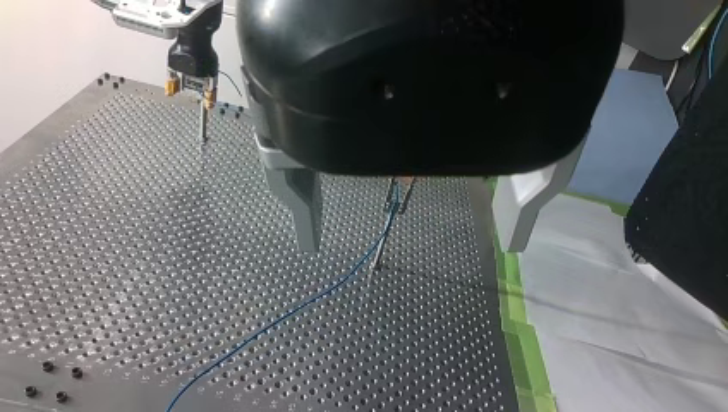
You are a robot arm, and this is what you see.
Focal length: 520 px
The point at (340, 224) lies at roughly eight hundred fifty-six millimetres from the camera.
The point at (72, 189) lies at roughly seven hundred sixty-nine millimetres from the camera.
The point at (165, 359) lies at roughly five hundred eighty-six millimetres from the camera.
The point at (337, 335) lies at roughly six hundred seventy millimetres from the camera.
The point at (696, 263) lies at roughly nine hundred forty-three millimetres from the camera.
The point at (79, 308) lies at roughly six hundred thirteen millimetres from the camera.
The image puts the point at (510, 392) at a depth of six hundred sixty-five millimetres.
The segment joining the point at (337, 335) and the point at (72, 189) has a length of four hundred fifty millimetres.
